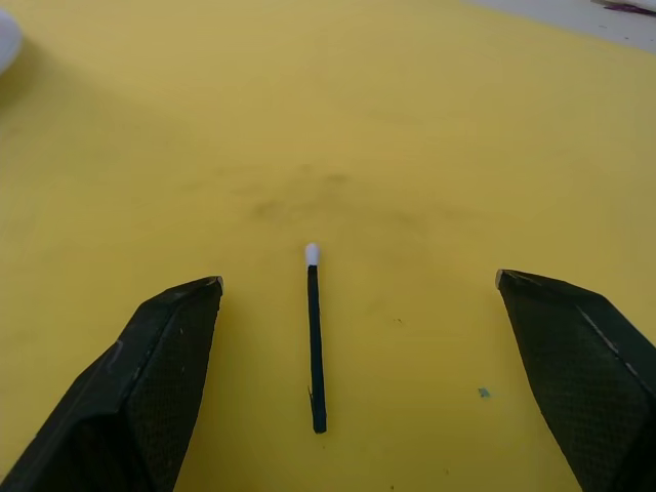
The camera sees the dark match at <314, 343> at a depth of 4 in.
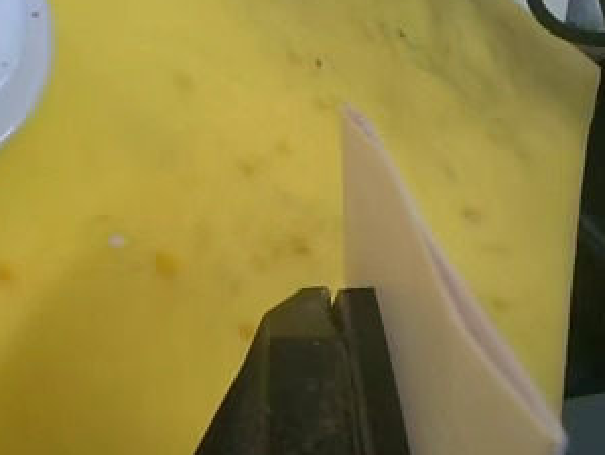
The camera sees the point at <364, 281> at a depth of 3 in.
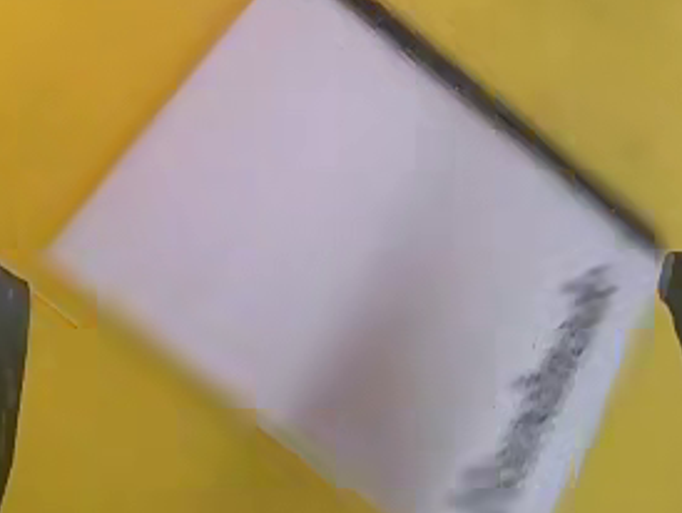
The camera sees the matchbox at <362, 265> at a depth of 6 in.
